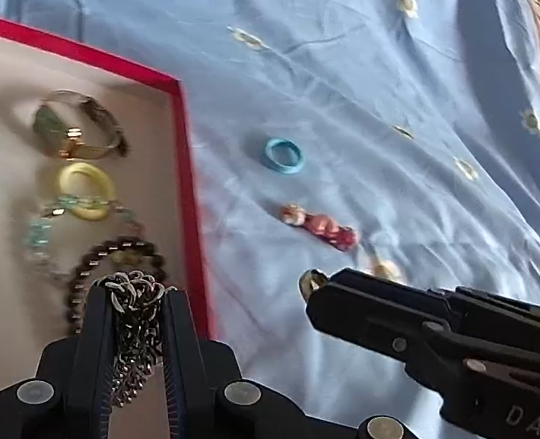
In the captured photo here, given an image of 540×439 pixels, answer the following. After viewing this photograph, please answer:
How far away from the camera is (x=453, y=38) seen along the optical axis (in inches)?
30.06

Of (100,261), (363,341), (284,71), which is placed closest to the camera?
(363,341)

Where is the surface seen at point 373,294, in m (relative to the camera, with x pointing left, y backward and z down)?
(-0.044, -0.190, 0.031)

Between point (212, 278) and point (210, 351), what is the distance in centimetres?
16.6

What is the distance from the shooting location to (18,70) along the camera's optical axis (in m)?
0.28

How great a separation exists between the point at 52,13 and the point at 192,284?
11.55 inches

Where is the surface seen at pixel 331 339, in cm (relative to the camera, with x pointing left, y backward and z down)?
(-3.9, -27.3, 7.1)

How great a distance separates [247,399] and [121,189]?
0.696ft

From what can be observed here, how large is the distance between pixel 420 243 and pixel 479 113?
0.47 m

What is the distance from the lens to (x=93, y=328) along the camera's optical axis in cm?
9.9

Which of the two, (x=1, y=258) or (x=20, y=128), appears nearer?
(x=1, y=258)

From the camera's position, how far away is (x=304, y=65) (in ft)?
1.74

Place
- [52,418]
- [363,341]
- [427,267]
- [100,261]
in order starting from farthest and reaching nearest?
[427,267] → [100,261] → [363,341] → [52,418]

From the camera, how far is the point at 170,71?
37.9 centimetres

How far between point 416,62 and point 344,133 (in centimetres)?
34.0

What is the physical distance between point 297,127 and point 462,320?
26.4 cm

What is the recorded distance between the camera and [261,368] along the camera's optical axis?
0.779 feet

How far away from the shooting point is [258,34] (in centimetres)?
52.2

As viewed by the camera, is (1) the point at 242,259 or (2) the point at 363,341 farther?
(1) the point at 242,259

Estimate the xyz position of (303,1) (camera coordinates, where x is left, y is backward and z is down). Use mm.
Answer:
(-57, -582, -286)

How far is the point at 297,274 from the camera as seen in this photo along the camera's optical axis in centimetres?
30.2

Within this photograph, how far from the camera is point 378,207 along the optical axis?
0.41 meters
